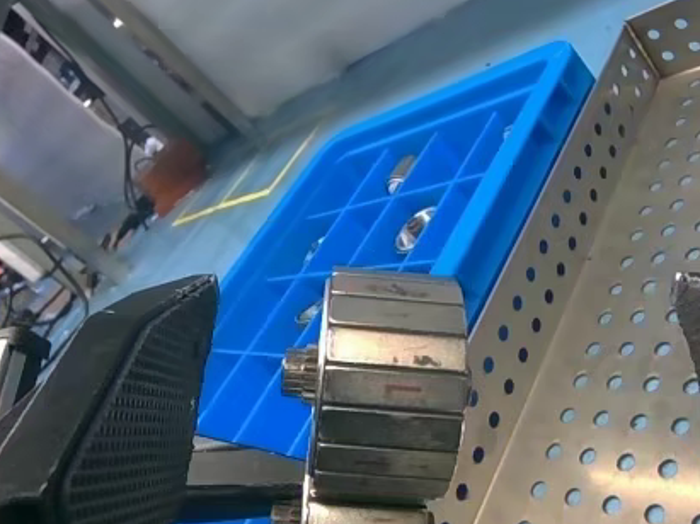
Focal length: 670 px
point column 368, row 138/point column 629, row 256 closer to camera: point column 629, row 256
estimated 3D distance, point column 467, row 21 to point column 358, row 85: 19.8 cm
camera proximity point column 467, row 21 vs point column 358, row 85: point column 467, row 21
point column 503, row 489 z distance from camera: 26.6 cm
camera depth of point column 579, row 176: 32.5 cm
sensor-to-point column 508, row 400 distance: 28.2 cm
